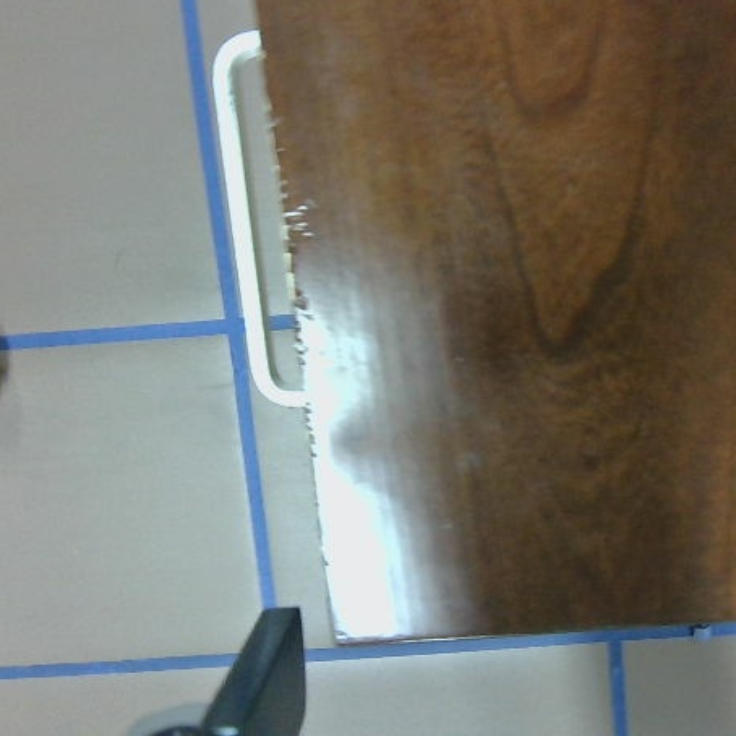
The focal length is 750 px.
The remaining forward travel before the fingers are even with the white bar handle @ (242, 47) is 19.9 centimeters.
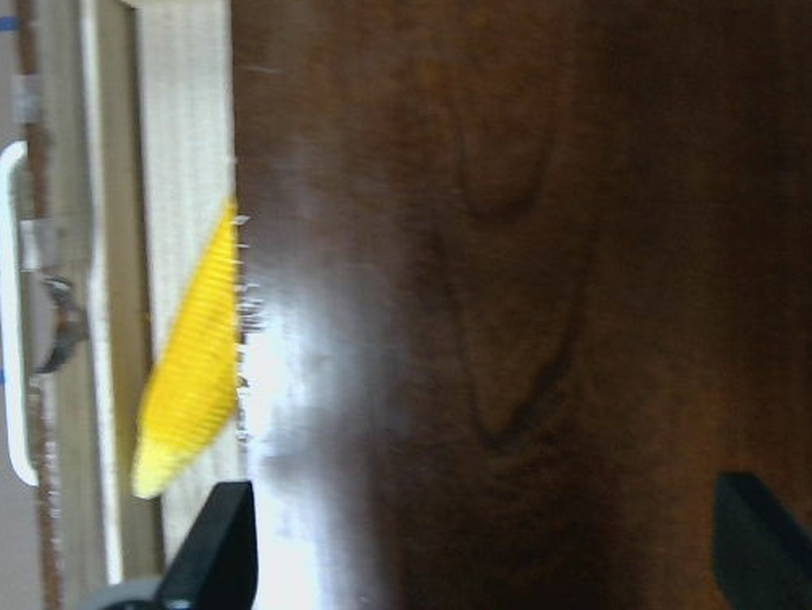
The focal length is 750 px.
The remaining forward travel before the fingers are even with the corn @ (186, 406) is 19.3 centimeters.
